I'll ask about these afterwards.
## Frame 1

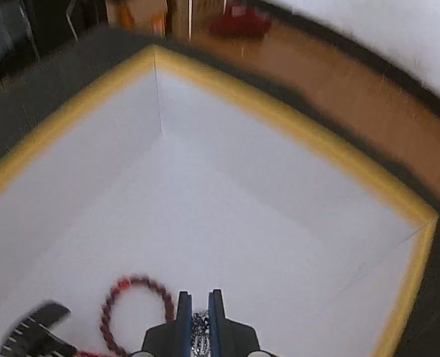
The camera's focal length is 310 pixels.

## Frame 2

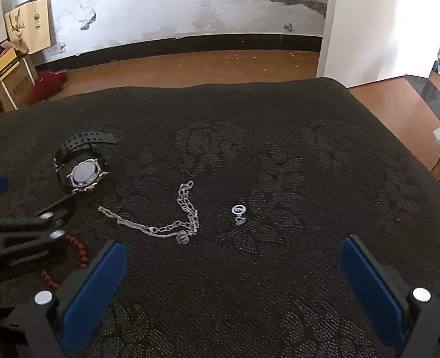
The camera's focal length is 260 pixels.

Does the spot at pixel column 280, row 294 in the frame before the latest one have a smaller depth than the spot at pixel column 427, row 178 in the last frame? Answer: yes
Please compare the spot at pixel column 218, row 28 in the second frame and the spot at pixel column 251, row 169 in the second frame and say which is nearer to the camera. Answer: spot at pixel column 251, row 169 in the second frame
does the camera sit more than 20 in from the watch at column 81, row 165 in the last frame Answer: no
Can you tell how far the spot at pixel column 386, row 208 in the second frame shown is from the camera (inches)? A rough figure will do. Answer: 10
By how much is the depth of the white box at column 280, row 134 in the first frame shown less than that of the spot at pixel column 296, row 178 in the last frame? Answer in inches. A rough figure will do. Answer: 3
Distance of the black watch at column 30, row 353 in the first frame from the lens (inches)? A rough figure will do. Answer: 5
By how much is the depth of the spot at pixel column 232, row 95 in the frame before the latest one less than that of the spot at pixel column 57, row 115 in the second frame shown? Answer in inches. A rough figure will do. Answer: 7
